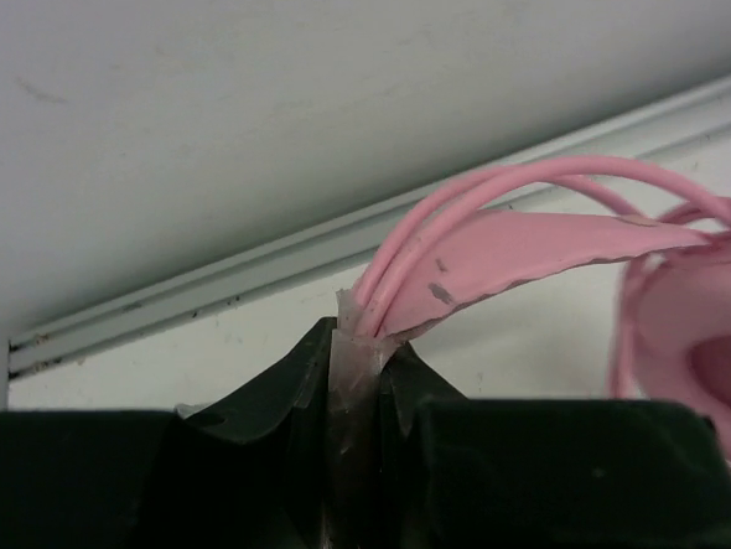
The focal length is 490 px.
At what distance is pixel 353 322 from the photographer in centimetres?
11.4

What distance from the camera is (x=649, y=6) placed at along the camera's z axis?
317 millimetres

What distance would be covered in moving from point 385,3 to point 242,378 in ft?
1.01

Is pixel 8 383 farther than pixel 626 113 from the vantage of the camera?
Yes

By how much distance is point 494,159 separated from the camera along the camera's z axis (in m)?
0.44

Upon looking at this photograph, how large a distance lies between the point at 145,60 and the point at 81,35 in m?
0.03

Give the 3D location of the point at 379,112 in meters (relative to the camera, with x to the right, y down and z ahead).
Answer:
(0.011, -0.121, 0.361)

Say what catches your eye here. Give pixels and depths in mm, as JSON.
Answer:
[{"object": "headband", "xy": [534, 244], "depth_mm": 125}]

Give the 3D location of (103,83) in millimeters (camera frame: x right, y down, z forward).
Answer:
(-156, -113, 288)

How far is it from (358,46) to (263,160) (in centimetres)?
12.5

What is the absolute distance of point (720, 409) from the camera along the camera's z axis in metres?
0.16

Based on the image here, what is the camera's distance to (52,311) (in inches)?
21.08

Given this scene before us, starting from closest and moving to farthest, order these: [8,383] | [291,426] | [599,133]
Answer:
[291,426]
[599,133]
[8,383]

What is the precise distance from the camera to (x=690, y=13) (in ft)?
1.08

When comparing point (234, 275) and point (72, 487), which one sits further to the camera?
point (234, 275)

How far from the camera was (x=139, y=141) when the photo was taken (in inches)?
13.31

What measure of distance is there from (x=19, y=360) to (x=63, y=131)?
332 millimetres

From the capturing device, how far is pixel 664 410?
3.4 cm
